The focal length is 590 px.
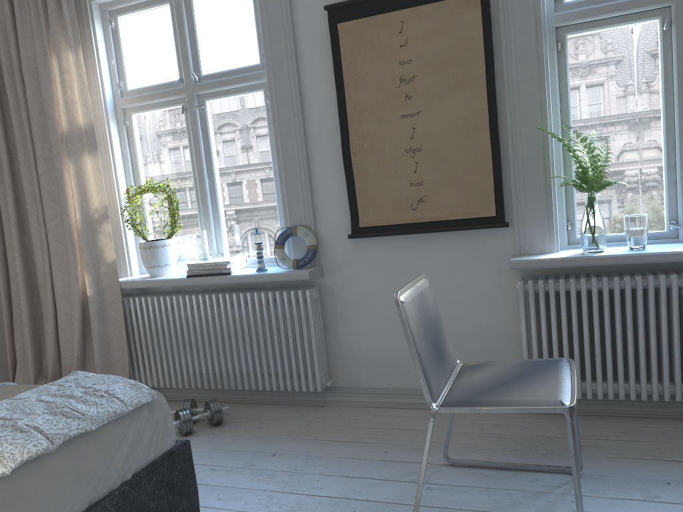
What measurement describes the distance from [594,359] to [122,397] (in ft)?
6.68

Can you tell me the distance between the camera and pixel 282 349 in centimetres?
317

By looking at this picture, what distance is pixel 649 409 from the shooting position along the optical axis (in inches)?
103

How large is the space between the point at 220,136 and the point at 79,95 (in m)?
0.77

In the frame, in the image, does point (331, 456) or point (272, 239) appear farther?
point (272, 239)

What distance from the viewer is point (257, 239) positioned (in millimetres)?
3153

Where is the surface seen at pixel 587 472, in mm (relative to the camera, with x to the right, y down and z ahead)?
(918, 766, 2203)

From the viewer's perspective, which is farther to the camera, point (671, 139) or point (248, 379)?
point (248, 379)

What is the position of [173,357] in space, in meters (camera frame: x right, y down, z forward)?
(-0.97, 0.52, 3.42)

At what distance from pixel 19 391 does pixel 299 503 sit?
110 centimetres

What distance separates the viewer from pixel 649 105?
2585 millimetres

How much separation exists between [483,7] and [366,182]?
3.08 feet

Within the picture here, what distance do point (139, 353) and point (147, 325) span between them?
193 millimetres

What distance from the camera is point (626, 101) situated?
103 inches

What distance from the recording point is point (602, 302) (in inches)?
104

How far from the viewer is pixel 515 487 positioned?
2.15 metres

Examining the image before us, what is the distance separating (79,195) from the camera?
3289 mm

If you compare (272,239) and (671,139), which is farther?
(272,239)

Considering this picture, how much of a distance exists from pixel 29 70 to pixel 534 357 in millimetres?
3068

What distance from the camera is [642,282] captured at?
2492 mm

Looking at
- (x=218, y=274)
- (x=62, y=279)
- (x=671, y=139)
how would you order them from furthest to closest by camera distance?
(x=62, y=279) > (x=218, y=274) > (x=671, y=139)

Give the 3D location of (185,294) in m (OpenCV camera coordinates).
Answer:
(-0.88, 0.15, 3.33)

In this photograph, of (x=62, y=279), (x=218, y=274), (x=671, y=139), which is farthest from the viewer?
(x=62, y=279)
